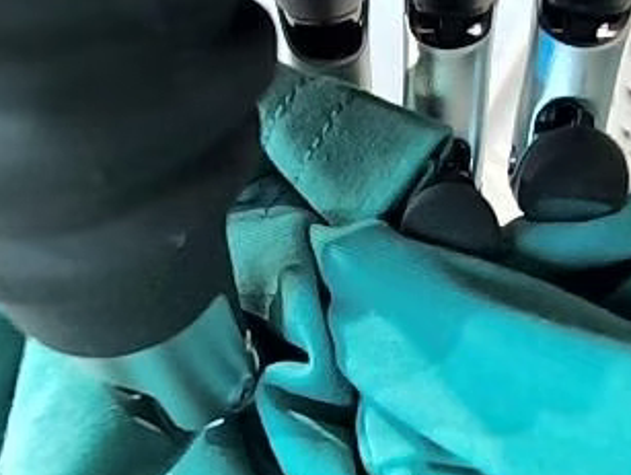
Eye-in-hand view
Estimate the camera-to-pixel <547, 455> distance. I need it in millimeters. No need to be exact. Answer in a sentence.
Relative to the camera, pixel <547, 455> sits at a depth of 76 millimetres.
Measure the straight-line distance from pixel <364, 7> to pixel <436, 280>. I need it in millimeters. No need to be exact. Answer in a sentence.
A string stretched from pixel <364, 7> to pixel <436, 280> would measure 54 millimetres.
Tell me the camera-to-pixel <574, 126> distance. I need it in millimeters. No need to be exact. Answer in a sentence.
The estimated depth of pixel <574, 126> from the camera is 113 millimetres.
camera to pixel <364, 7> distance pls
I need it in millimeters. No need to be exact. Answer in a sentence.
From the lens, pixel <364, 7> is about 118 millimetres away.
